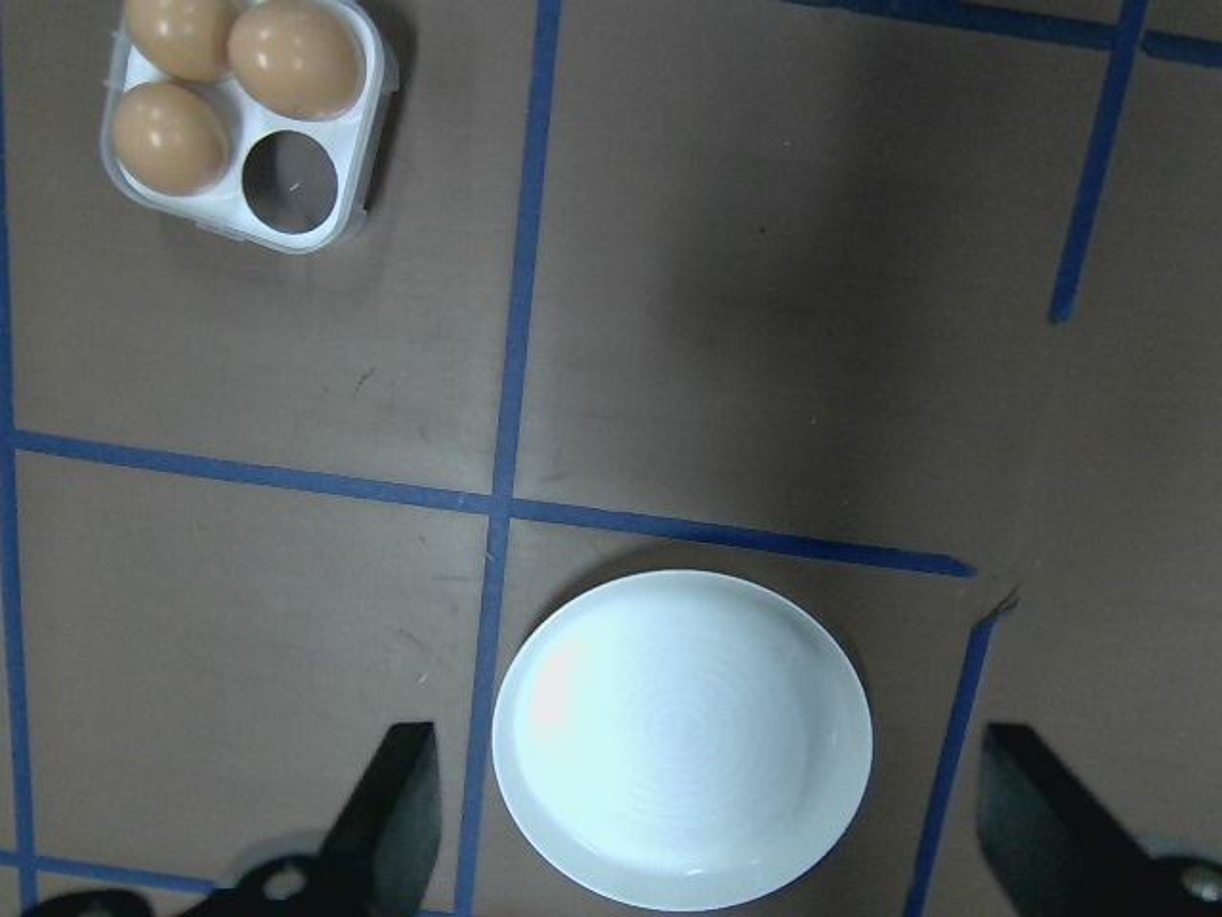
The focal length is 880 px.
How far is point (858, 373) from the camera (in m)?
0.402
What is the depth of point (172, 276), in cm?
40.1
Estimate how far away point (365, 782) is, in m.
0.123
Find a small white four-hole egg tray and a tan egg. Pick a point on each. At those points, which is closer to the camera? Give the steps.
Small white four-hole egg tray: pixel (218, 209), depth ~ 36.1 cm
Tan egg: pixel (294, 56), depth ~ 32.3 cm
Compare the depths: 32.3 < 36.1
Answer: tan egg
